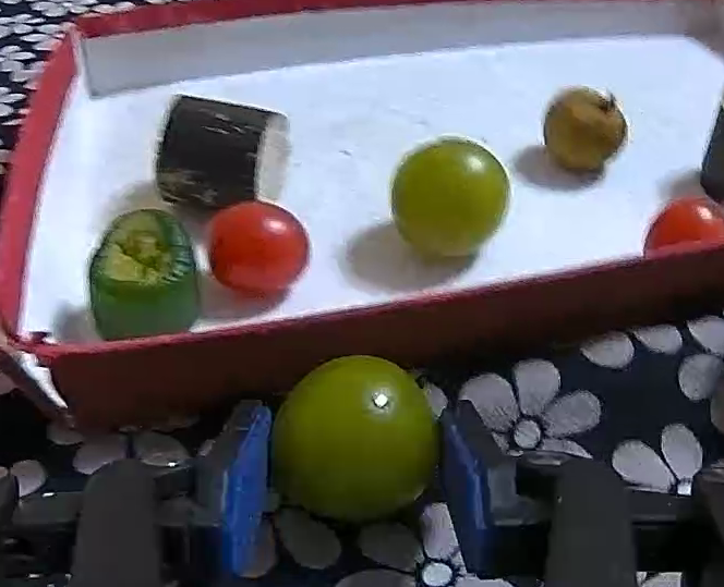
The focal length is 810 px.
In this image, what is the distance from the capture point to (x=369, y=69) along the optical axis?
33.7 cm

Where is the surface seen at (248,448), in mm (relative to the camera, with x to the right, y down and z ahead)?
(-18, 25, 128)

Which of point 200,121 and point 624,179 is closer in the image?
point 200,121

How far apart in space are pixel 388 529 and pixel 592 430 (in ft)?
0.175

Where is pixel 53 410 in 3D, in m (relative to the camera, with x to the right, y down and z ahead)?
(-0.071, 0.028, 0.178)

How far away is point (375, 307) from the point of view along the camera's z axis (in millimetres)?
176

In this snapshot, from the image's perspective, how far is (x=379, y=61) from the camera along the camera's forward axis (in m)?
0.342

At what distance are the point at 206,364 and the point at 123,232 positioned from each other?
50mm

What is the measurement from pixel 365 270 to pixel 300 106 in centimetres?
10.5

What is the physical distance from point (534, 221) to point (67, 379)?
15.1cm

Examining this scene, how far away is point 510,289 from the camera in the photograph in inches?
7.19

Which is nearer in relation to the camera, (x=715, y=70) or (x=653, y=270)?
(x=653, y=270)

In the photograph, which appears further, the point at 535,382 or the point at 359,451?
the point at 535,382

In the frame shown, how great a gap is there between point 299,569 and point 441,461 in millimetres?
40

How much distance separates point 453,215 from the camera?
22.5 centimetres

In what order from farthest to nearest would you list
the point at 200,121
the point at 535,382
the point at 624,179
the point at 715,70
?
1. the point at 715,70
2. the point at 624,179
3. the point at 200,121
4. the point at 535,382

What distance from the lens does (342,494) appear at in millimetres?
147

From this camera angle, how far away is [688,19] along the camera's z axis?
0.369m

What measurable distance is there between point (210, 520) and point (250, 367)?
79mm

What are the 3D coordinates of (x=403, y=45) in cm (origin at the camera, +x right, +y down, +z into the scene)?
(1.8, -10.8, 34.5)

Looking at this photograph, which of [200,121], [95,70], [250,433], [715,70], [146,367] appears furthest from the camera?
[715,70]

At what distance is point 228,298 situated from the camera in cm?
22.4

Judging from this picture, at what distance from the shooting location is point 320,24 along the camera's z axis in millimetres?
330
